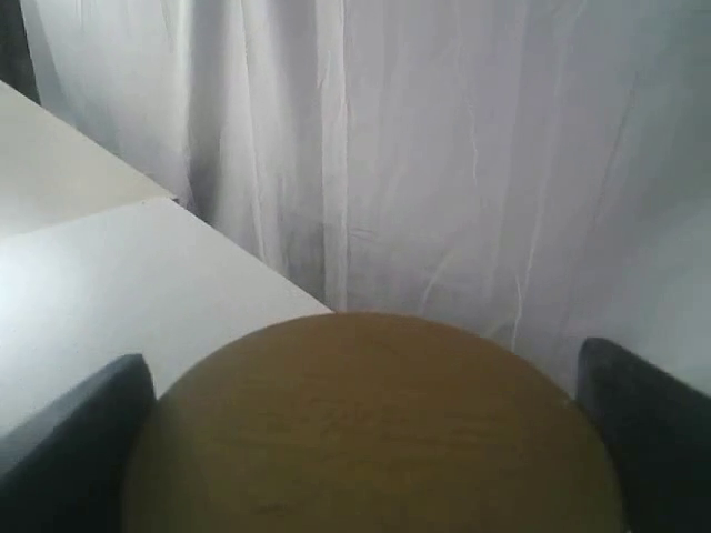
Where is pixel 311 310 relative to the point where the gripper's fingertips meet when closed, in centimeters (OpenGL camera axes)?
(-6.5, -6.6, -68.9)

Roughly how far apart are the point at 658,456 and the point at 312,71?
0.816 meters

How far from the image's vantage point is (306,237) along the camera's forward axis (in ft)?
3.387

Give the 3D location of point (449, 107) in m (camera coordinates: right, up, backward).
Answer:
(0.115, 0.164, -0.664)

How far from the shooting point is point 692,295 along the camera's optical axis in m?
0.509

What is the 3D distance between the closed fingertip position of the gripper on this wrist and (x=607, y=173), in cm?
49.7

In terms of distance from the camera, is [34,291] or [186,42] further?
[186,42]

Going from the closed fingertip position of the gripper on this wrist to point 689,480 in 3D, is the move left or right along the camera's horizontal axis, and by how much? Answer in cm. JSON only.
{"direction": "right", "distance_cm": 4.9}

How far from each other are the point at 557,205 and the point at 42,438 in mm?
580

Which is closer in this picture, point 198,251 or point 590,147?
point 590,147

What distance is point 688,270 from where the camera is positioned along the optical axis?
50.6 cm

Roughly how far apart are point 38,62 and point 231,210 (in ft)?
4.574

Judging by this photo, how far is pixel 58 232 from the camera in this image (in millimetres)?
997

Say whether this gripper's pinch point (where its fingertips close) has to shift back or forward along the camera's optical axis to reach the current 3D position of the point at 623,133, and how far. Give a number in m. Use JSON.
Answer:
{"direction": "forward", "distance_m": 0.396}

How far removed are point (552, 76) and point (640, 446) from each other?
0.520 metres

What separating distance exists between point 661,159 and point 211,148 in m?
0.930

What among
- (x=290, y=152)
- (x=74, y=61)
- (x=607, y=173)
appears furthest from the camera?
(x=74, y=61)

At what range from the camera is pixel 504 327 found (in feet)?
2.341

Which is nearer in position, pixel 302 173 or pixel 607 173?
pixel 607 173

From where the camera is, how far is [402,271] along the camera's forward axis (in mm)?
841

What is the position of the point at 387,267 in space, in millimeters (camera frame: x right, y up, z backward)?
(52, -39, -868)

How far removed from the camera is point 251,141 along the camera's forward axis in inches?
41.81

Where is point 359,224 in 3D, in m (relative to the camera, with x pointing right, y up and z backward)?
(0.008, 0.029, -0.886)

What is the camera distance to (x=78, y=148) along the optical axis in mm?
1394

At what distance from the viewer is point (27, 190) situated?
3.795 ft

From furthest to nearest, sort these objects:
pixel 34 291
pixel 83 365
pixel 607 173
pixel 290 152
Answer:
pixel 290 152, pixel 34 291, pixel 83 365, pixel 607 173

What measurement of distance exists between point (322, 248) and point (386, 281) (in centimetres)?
17.0
